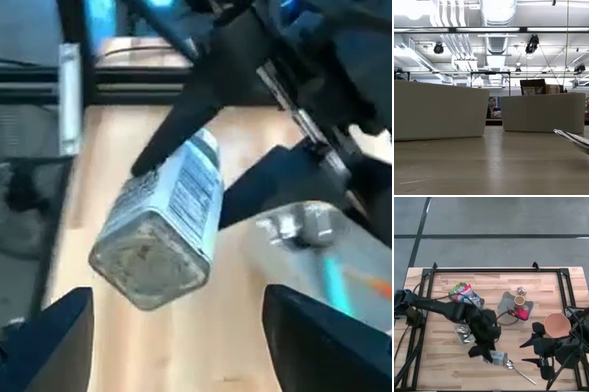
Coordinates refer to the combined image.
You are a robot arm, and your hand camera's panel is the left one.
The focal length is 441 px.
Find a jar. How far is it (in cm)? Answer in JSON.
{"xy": [155, 226], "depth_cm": 18.3}
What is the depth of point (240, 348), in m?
0.464
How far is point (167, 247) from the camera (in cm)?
18.6
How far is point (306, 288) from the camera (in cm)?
49.4
